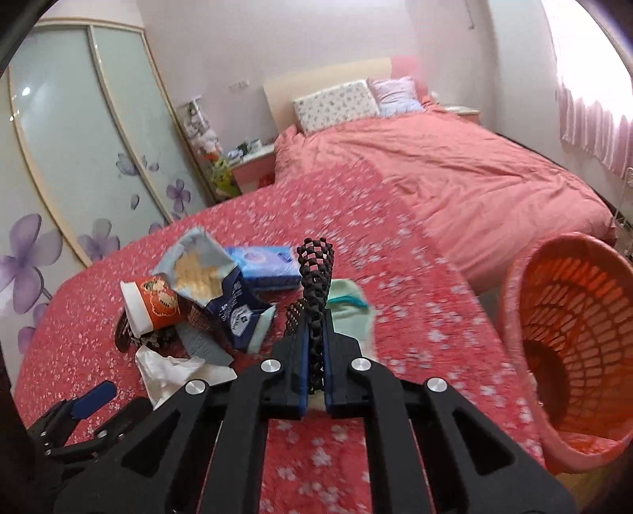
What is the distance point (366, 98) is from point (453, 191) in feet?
4.776

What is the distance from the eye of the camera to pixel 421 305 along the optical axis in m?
0.184

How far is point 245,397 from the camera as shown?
6.1cm

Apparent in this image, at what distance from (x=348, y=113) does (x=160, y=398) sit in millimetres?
2064

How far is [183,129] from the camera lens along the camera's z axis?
5.876 ft

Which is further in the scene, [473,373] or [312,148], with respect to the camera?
[312,148]

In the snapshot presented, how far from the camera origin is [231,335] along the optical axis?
17.1 cm

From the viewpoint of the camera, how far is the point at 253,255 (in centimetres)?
23.3

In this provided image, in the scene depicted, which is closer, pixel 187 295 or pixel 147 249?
pixel 187 295

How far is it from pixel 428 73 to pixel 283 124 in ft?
5.099

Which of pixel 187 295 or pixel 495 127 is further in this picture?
pixel 495 127

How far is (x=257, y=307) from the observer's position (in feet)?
0.618

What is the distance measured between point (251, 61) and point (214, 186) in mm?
1276

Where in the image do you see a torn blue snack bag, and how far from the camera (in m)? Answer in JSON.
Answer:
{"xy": [222, 293], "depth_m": 0.179}

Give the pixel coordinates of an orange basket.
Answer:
(574, 336)

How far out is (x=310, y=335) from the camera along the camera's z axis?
0.101 meters

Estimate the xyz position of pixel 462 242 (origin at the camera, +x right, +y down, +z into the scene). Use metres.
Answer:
(0.370, -0.038, 0.544)

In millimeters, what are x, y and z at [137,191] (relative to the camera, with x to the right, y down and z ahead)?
(-1183, -434, 1242)

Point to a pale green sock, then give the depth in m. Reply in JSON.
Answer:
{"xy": [348, 305], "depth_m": 0.195}

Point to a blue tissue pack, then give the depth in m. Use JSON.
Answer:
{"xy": [265, 265], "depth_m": 0.225}

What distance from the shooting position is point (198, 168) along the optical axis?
2.071 m
